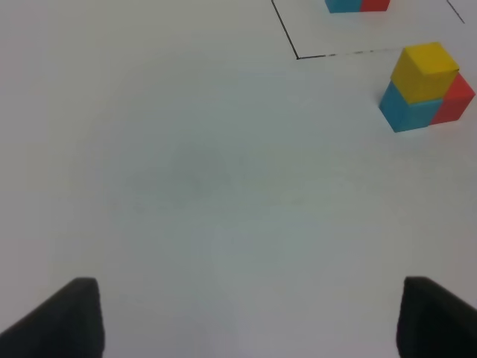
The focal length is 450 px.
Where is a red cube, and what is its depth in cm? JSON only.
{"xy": [459, 95], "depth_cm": 45.1}
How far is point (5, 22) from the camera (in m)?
0.493
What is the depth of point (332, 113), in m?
0.470
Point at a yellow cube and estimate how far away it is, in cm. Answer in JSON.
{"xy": [426, 70], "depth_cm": 41.0}
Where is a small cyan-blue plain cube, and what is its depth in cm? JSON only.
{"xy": [403, 115], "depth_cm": 45.2}
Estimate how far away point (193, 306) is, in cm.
33.9
